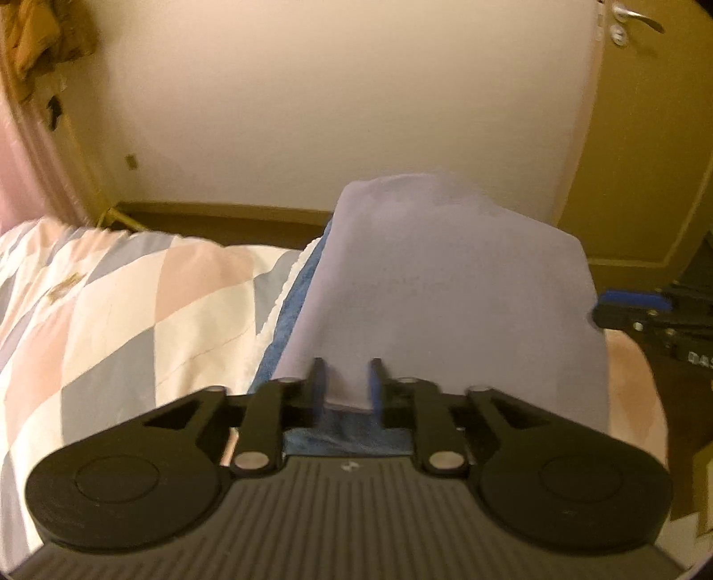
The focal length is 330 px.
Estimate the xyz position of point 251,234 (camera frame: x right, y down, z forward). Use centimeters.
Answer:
(-43.9, -21.1, 143.2)

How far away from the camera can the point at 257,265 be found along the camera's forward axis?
0.424 m

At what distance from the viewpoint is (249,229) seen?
1.457 m

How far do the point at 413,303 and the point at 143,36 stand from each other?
1.512 m

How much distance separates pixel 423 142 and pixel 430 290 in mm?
1036

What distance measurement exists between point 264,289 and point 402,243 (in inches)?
8.75

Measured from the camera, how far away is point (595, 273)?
0.934m

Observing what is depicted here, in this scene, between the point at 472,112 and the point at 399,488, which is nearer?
the point at 399,488

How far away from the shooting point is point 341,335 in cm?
18.0

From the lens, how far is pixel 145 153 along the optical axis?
1.343m

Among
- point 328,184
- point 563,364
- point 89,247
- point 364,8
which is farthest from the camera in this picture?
point 328,184

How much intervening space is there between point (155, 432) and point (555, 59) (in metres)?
1.215

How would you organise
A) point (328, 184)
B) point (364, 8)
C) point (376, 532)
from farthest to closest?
point (328, 184) → point (364, 8) → point (376, 532)

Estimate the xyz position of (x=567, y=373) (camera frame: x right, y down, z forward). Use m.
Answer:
(0.130, 0.054, 0.162)

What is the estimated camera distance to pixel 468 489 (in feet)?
0.167

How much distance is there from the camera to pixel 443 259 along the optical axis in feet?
0.684

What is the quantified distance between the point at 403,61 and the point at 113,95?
4.344 feet

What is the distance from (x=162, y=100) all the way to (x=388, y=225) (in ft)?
4.672

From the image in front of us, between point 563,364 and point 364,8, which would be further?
point 364,8

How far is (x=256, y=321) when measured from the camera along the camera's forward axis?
0.356 metres

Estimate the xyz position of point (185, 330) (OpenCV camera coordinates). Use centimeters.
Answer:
(-17.6, 5.2, 32.2)

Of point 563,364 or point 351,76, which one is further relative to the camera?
point 351,76

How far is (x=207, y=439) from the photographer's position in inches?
2.88
